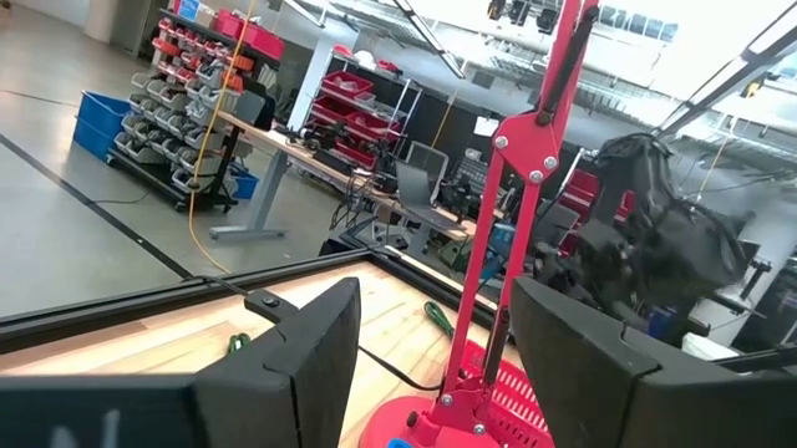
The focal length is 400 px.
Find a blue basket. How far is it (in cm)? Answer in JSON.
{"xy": [103, 110], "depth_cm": 317.0}
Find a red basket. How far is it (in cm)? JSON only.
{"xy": [341, 76], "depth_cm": 543.9}
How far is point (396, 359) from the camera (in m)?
0.510
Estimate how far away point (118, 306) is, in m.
0.369
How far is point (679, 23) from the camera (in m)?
3.602
